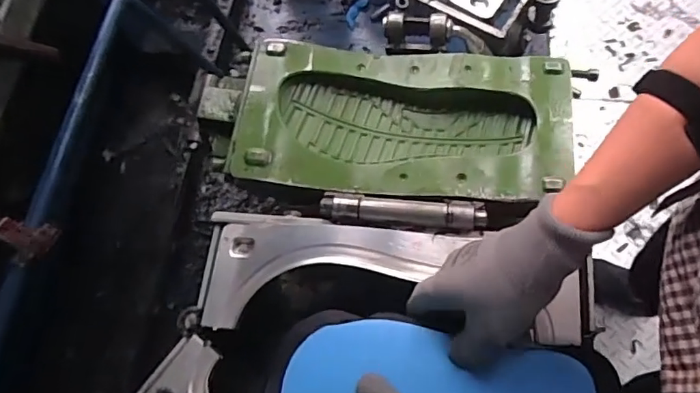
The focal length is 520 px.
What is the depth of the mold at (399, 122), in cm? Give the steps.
Opposite edges: (237, 111), (572, 134)
Actual span ~ 36.6 cm
Span in the image = sqrt((572 - 237)**2 + (134 - 111)**2) = 336 px
Distance from the camera = focal length * actual span / span in the image = 520 * 36.6 / 336 = 56.6 cm
